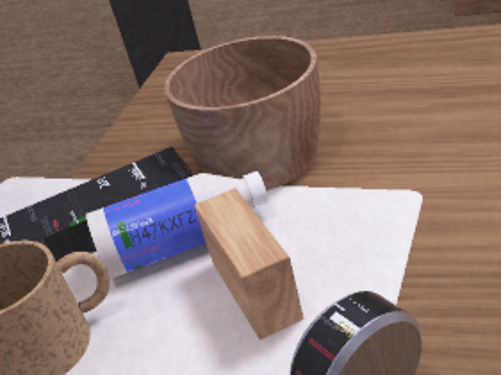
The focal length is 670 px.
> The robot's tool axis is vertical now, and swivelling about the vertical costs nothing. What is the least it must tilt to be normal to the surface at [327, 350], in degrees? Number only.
33
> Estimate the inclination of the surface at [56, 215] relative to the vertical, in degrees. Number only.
90
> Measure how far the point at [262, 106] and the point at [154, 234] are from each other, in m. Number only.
0.14
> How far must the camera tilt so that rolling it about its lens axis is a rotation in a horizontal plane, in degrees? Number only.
56
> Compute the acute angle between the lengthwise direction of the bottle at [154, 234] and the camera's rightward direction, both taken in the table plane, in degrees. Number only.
18
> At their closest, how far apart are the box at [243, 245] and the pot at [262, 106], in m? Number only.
0.07
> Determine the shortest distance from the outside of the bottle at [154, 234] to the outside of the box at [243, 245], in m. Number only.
0.01
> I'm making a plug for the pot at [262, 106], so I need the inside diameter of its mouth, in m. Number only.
0.14
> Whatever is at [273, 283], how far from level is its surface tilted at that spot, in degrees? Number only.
90
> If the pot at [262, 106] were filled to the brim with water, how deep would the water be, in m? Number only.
0.09
